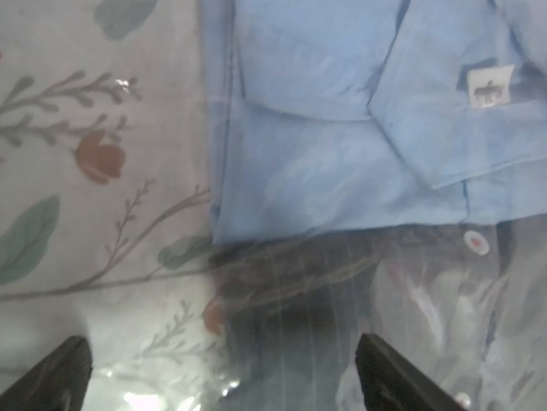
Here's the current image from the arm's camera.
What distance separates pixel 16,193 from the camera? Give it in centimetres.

7.4 centimetres

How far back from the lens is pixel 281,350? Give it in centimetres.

11.8 centimetres

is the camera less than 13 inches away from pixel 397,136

Yep

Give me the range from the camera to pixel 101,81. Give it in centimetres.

8.2 centimetres

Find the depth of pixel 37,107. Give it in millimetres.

74 millimetres

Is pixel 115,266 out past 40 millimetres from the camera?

Yep

